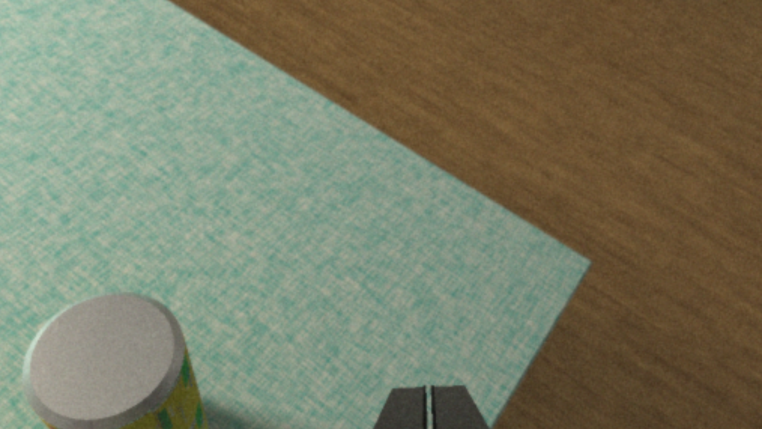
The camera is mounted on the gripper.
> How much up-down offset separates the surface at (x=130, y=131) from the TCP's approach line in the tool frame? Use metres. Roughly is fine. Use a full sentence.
In the end effector frame, the vertical misalignment between the approach axis and the surface at (x=130, y=131) is 0.04 metres up.
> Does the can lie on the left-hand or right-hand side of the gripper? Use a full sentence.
The side of the gripper that the can is on is the left.
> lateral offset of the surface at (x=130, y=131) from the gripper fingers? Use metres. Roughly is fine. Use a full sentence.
The side offset from the fingertips to the surface at (x=130, y=131) works out to 0.23 metres to the left.
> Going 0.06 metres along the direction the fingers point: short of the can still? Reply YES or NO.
YES
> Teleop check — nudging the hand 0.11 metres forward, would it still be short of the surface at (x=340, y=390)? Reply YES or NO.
YES
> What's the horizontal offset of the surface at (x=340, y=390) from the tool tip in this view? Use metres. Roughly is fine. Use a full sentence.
To be in line with the surface at (x=340, y=390), the fingertips should slide 0.05 metres to the left.
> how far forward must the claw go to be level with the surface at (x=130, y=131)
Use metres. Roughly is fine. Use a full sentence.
The remaining forward travel before the fingers are even with the surface at (x=130, y=131) is 0.38 metres.
